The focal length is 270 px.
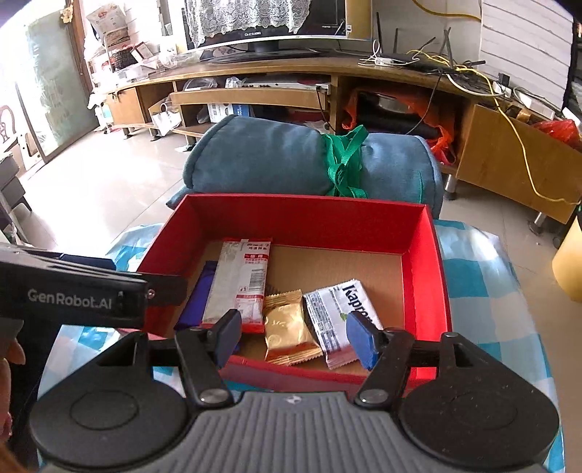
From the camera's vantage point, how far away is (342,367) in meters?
0.225

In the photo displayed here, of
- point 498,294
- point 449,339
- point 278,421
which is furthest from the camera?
point 498,294

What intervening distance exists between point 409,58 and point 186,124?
3.105ft

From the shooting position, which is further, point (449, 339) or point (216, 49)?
point (216, 49)

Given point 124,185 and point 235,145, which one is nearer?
point 235,145

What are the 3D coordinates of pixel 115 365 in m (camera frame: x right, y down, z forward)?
(-0.054, 0.034, 0.064)

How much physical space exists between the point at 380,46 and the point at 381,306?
0.873 m

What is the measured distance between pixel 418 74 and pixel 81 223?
136.0cm

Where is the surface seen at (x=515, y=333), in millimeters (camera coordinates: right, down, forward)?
(242, 88, 211)

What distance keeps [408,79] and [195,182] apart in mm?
623

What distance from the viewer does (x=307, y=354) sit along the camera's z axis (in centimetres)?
22.8

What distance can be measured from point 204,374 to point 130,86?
5.210 ft

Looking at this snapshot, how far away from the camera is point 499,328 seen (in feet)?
0.728

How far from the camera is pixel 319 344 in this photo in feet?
0.774

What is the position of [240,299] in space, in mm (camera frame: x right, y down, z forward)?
(-51, 45, 258)

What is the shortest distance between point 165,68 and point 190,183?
3.925 ft

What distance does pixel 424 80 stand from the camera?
55.1cm

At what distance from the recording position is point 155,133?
1.327 meters

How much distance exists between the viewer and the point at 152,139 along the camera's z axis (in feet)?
4.384

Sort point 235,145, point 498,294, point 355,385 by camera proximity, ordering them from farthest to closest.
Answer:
point 235,145, point 498,294, point 355,385

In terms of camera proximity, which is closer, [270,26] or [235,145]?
[235,145]

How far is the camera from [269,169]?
33.1 centimetres

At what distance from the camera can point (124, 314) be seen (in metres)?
0.093
